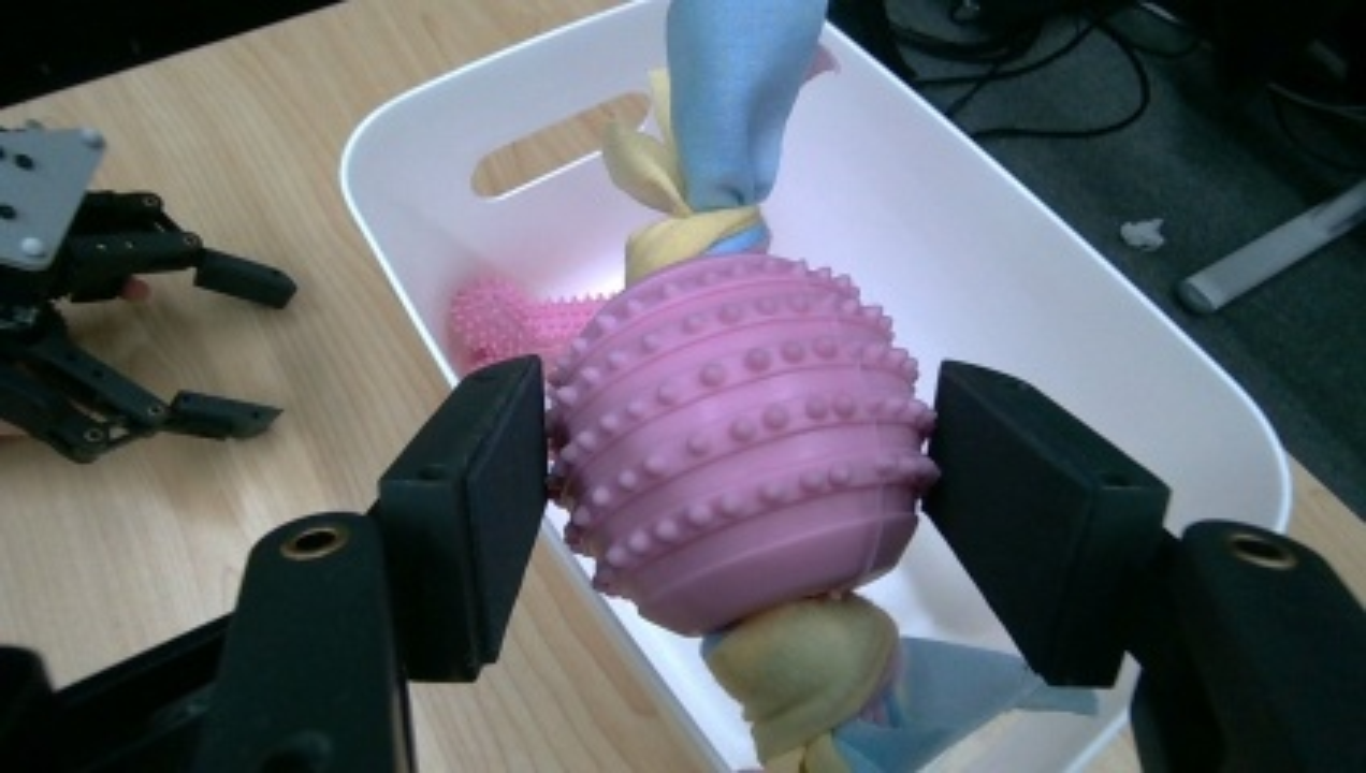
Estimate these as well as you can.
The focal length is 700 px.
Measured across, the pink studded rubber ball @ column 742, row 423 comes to 51 mm.
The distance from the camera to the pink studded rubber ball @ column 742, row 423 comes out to 82 mm.
